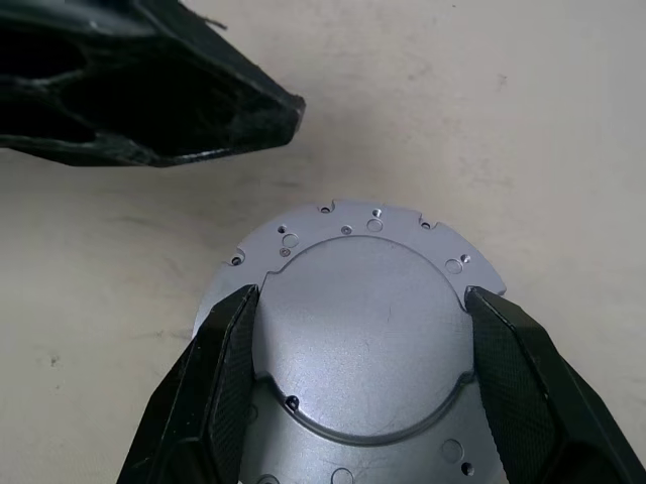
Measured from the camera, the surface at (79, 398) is 11.1 cm away.
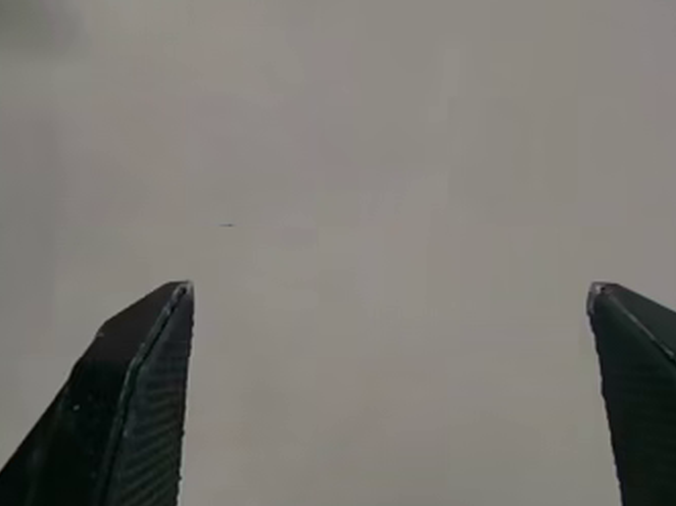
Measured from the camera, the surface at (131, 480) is 7.5 cm away.
